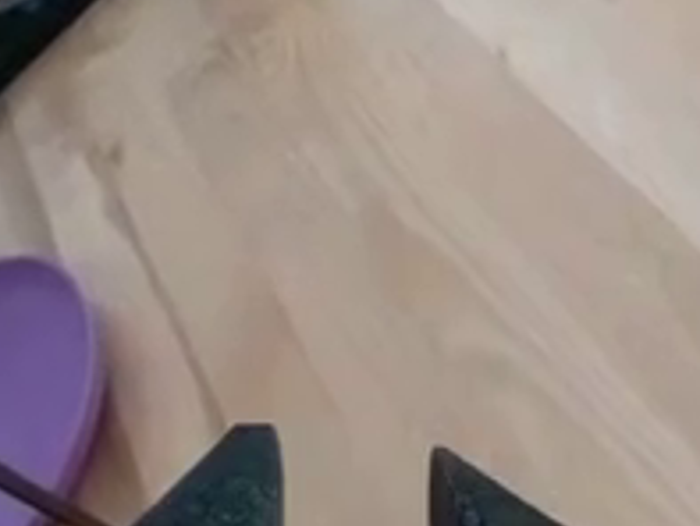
Q1. Give the depth of the spot at pixel [655, 172] relative to the camera. I need it in mm. Number only.
A1. 433

Q2. Please estimate how far the spot at pixel [1, 478] lies from the spot at pixel [609, 101]. I need it in mm. Number only.
A2. 271

Q3. need distance the spot at pixel [655, 172] to the spot at pixel [460, 8]
I need it in mm. Number only.
A3. 146

Q4. Give the depth of the spot at pixel [609, 101] relative to the camera. I need it in mm. Number only.
A4. 463

Q5. Measure the spot at pixel [481, 513] to the spot at pixel [559, 438], straight line. I need it in mm. Number only.
A5. 320

Q6. Could you figure out which of the spot at pixel [1, 478] and the spot at pixel [460, 8] is farther away?
A6. spot at pixel [460, 8]

